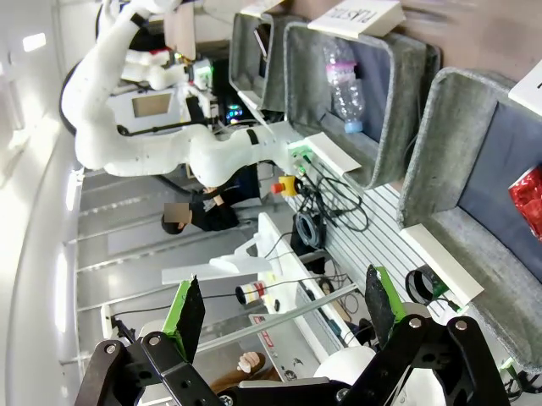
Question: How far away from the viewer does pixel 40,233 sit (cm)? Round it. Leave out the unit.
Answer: 257

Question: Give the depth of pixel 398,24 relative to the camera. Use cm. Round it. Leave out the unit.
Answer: 39

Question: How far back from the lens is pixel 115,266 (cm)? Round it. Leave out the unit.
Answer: 320

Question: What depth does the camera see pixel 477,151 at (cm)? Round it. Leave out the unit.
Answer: 33

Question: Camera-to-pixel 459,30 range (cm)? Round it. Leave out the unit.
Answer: 30

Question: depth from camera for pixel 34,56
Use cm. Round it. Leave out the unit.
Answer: 270

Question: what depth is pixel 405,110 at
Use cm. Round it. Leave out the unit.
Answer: 36

